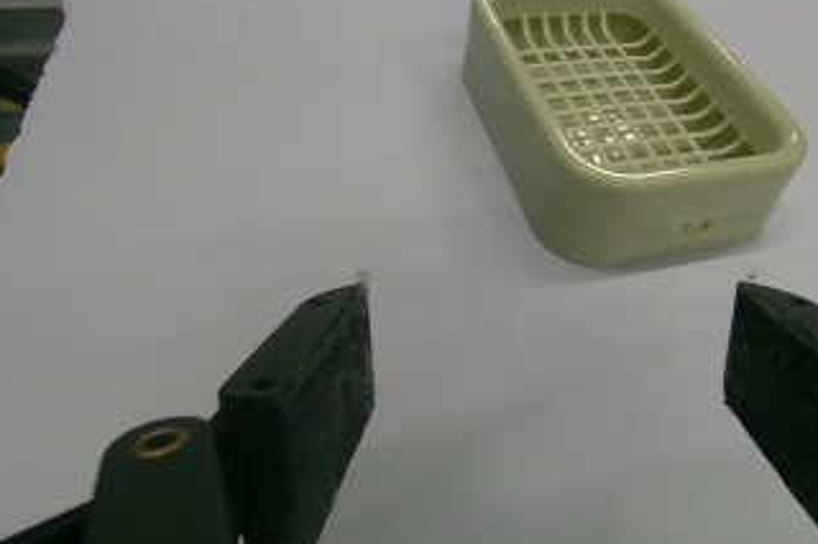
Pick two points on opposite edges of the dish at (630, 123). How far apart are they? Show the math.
Real size ≈ 10.4 cm
Edge pixels: (484, 125), (798, 125)
Size in pixels = 798 - 484 = 314 px
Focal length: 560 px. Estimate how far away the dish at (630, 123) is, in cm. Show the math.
Distance from the camera = focal length × real size / size in pixels = 560 × 10.4 / 314 = 18.5 cm
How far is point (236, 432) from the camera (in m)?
0.067
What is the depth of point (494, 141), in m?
0.201
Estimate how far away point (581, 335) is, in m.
0.158
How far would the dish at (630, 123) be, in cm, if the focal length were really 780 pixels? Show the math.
Distance from the camera = focal length × real size / size in pixels = 780 × 10.4 / 314 = 25.8 cm
